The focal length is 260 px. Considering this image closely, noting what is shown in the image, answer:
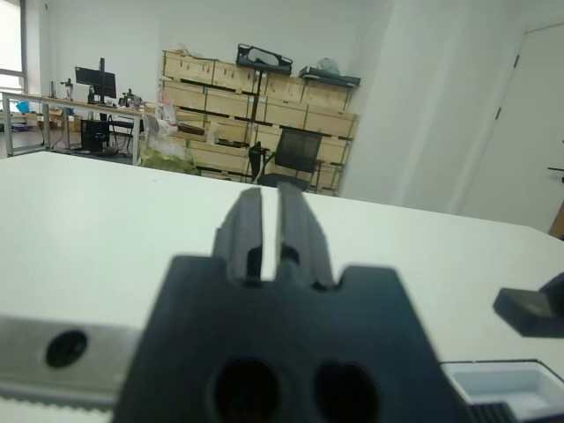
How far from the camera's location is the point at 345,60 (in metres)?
3.00

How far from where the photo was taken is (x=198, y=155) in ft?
8.96

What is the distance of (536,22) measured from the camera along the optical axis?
190.8 centimetres

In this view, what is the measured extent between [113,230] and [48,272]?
0.352 feet

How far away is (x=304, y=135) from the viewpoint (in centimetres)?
251.1

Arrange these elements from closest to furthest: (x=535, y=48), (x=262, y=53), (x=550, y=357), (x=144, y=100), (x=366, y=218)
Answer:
(x=550, y=357) → (x=366, y=218) → (x=535, y=48) → (x=262, y=53) → (x=144, y=100)

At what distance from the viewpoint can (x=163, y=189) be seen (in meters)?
0.53

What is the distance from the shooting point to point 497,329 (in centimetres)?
26.8

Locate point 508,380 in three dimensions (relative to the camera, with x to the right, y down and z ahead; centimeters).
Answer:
(17.4, 12.0, 17.9)

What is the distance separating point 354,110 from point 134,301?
294.8cm

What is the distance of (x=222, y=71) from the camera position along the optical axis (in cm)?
279.5

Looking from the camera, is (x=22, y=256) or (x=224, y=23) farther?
(x=224, y=23)

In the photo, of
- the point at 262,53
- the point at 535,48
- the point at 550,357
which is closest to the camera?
the point at 550,357

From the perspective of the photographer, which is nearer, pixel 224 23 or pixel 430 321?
pixel 430 321

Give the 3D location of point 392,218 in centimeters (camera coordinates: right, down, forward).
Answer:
(29.9, 1.3, 61.6)

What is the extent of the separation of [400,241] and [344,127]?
99.92 inches

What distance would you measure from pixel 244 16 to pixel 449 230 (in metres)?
3.28

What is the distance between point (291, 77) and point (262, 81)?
0.32 metres

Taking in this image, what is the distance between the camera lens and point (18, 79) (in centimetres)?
363.9

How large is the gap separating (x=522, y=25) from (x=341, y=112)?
5.271 feet

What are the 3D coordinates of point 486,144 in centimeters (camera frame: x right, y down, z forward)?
(195.6, -60.3, 228.5)

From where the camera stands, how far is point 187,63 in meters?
2.77
